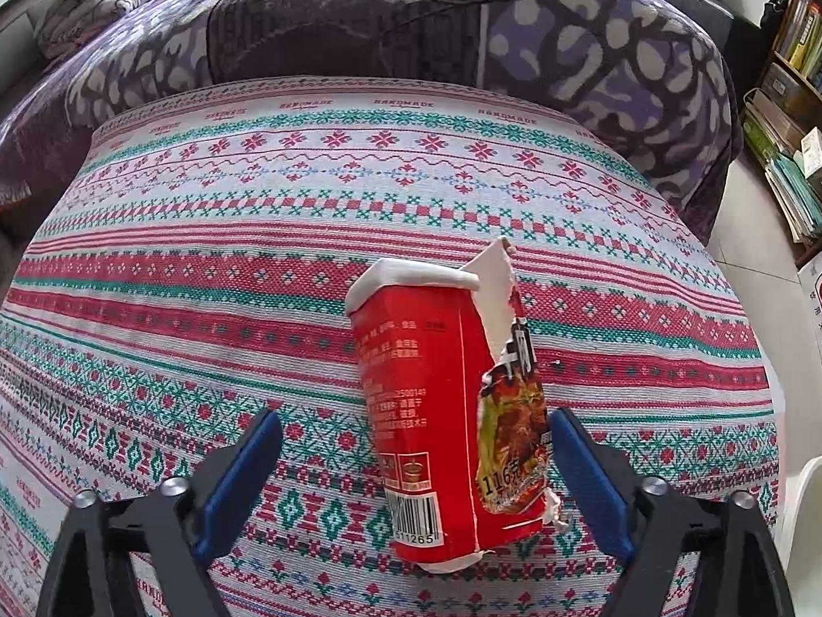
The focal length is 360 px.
the torn red paper noodle cup depth estimate ... 10 centimetres
breadth of the torn red paper noodle cup ... 5 centimetres
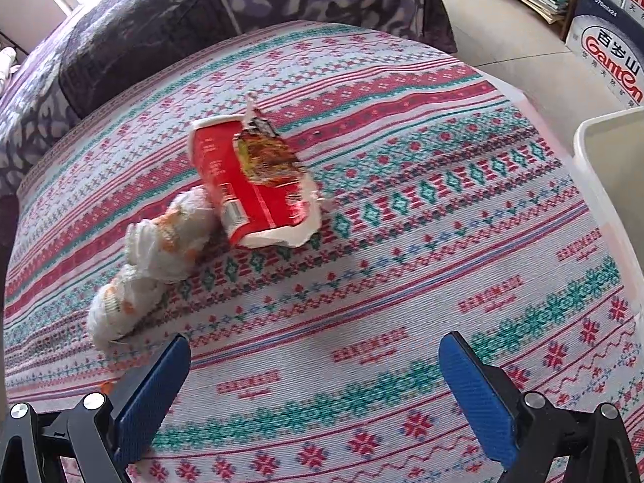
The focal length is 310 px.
the red packet depth estimate ... 15 centimetres
breadth of the red packet ... 5 centimetres
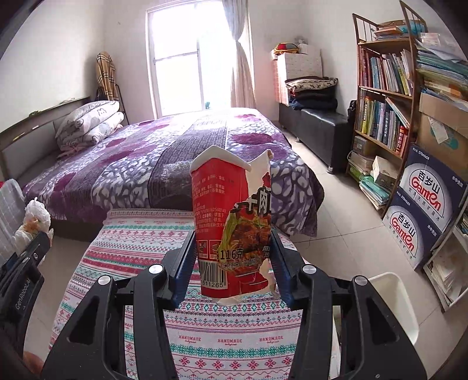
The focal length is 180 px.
the torn red paper noodle cup depth estimate ... 10 centimetres
